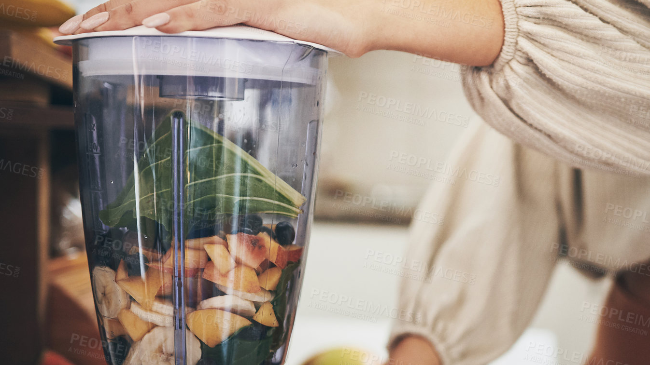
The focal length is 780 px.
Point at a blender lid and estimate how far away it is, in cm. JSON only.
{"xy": [212, 32], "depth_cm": 42.9}
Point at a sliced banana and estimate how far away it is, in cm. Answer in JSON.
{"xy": [165, 351], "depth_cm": 48.1}
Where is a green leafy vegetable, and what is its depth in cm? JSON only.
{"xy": [202, 181], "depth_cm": 47.7}
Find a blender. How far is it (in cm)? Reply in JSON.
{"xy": [197, 253], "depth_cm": 48.1}
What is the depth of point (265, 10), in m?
0.437
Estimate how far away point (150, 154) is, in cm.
48.5
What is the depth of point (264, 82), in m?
0.485
